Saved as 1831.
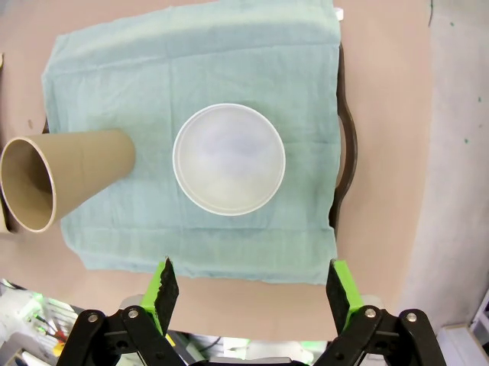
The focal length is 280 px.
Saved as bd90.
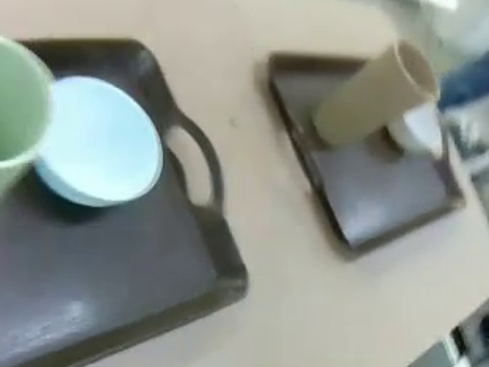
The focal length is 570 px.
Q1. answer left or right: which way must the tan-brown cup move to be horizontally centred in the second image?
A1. Left.

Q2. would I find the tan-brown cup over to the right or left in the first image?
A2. Left.

